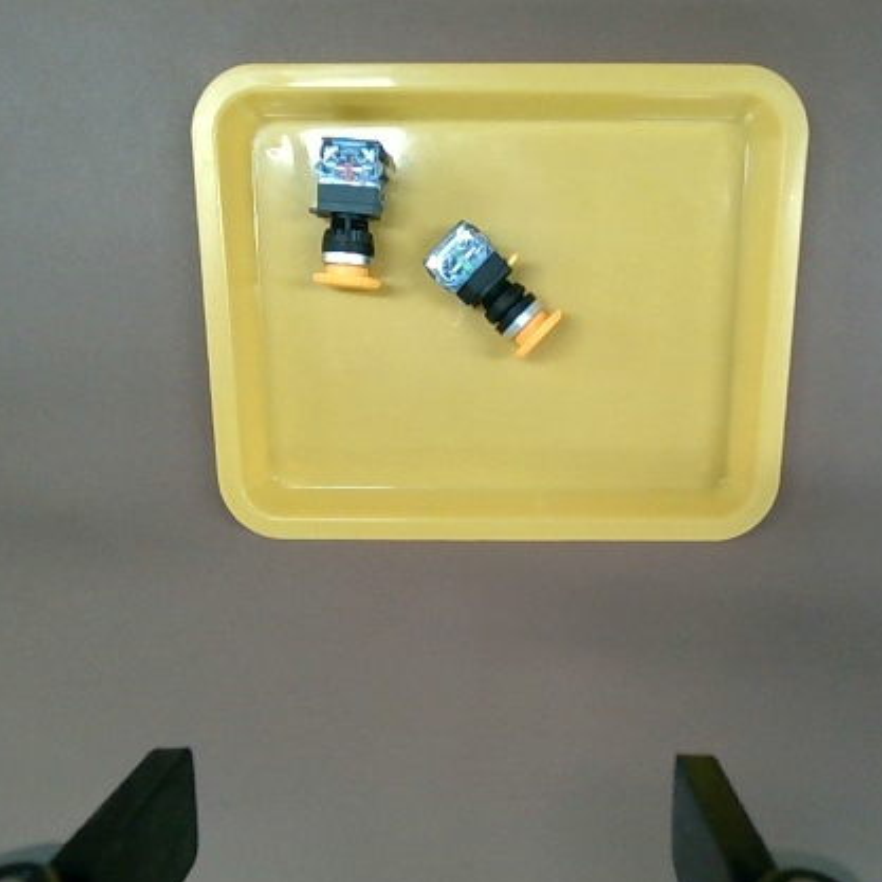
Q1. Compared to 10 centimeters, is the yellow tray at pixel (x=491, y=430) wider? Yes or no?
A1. yes

